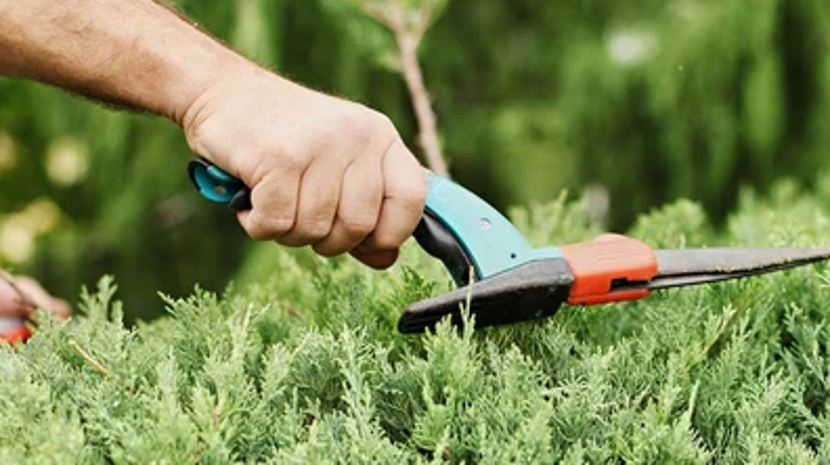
- Who's closer to the camera, point 499,461 or the garden shears at 535,271?
- In the depth comparison of point 499,461 and the garden shears at 535,271, the closer one is point 499,461.
- Judging from the image, how far is point 514,300 from the blue handle at 441,208?
- The distance from point 514,300 to the blue handle at 441,208 is 69 mm.
- Is the metal blade at 730,262 less than 2000 mm away from where the picture was taken? (Y/N)
- Y
- I'd like the distance from the camera to point 267,223.
- Point 267,223 sits 869 mm from the camera.
- How far away from the viewer does the blue handle at 441,208 sit?
- The camera sees the blue handle at 441,208 at a depth of 902 mm.
- Give me the range from the camera to point 514,300.
- Point 514,300 is at a depth of 868 mm.
